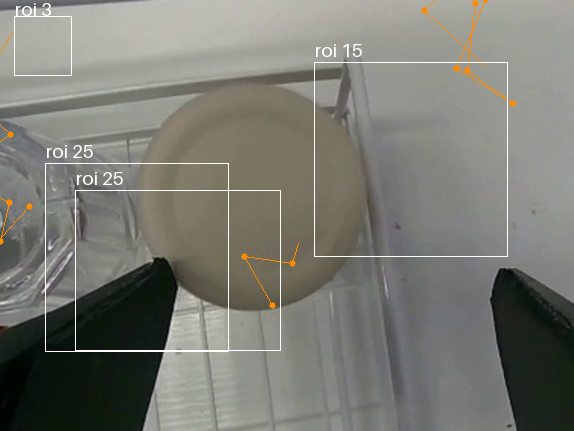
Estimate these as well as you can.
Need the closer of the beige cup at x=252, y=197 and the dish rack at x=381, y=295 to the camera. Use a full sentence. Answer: Out of the beige cup at x=252, y=197 and the dish rack at x=381, y=295, closest to the camera is the beige cup.
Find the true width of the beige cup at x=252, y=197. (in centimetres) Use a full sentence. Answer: Side to side, the width of the beige cup at x=252, y=197 is about 6.1 cm.
